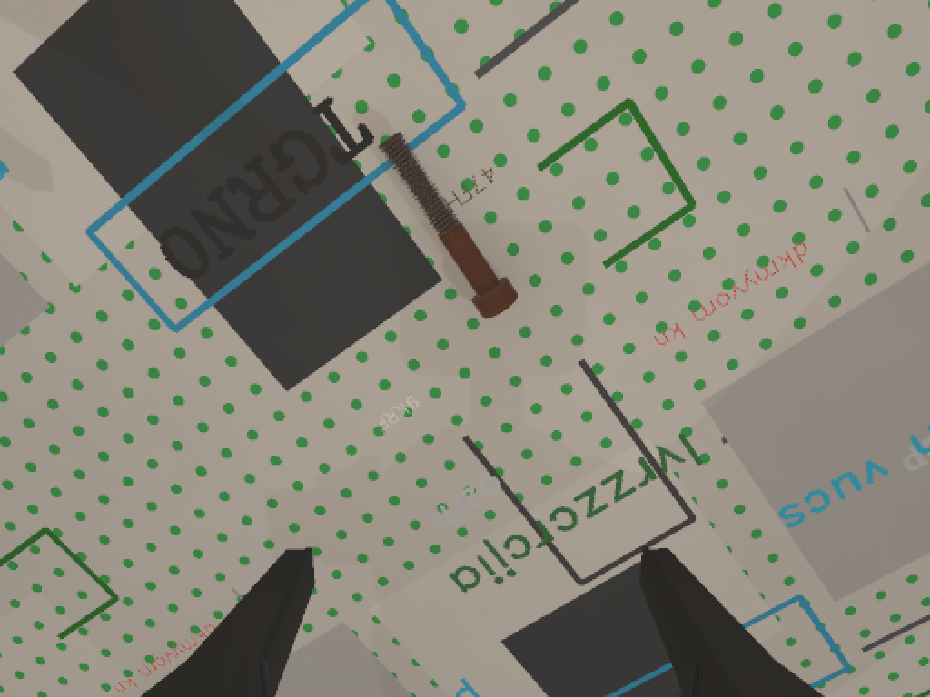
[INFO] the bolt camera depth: 18.2 cm
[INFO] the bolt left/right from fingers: 0.6 cm to the left
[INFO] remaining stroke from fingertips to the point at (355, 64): 8.5 cm
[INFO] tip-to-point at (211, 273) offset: 7.9 cm to the left, then 4.1 cm up, then 8.7 cm forward
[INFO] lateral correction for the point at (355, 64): 3.3 cm to the left
